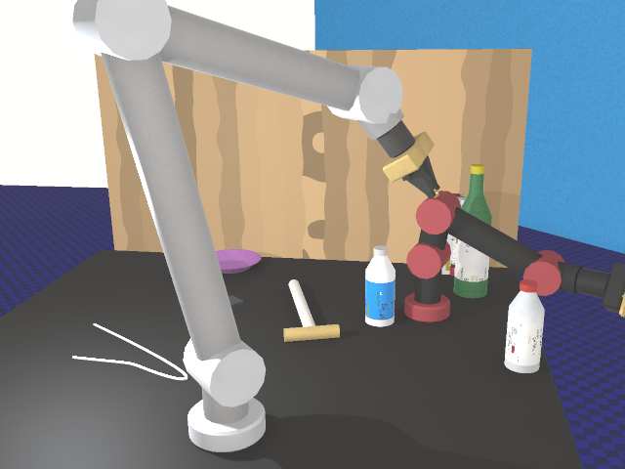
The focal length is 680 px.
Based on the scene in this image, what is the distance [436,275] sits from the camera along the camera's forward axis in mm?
1416

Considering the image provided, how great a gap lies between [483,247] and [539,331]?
0.237 metres

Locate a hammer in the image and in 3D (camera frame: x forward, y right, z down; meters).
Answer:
(307, 320), at (1.384, -0.011, 0.176)

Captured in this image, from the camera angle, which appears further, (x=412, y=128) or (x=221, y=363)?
(x=412, y=128)

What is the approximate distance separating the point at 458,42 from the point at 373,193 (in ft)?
12.094

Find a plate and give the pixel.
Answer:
(236, 260)

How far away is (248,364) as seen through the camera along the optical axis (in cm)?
98.5

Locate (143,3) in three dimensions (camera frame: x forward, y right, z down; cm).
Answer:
(78.0, -19.5, -26.6)

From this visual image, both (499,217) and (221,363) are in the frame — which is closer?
(221,363)

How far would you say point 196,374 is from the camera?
3.265ft

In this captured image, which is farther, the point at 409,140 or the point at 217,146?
the point at 217,146

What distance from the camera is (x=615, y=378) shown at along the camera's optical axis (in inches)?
111.70

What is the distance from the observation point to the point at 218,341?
0.965 metres

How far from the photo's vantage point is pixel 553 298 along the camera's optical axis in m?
3.671

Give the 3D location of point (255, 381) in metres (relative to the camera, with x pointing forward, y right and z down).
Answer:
(0.999, -0.084, 0.216)

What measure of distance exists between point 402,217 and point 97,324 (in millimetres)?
856

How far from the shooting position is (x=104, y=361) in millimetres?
1275

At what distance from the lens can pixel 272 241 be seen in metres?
1.944

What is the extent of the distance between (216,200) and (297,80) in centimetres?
99.5
